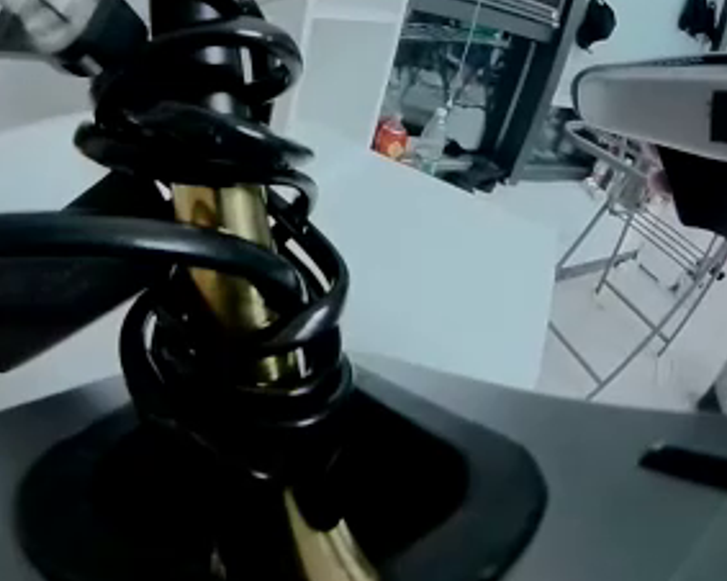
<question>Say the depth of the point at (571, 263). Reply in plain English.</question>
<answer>The point at (571, 263) is at a depth of 6 ft.</answer>
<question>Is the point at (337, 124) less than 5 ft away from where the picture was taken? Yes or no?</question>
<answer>Yes</answer>
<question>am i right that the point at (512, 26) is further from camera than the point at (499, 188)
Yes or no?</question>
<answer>No</answer>
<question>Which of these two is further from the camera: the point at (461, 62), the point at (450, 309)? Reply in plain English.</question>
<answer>Seen from the camera, of the point at (461, 62) and the point at (450, 309) the further one is the point at (461, 62).</answer>
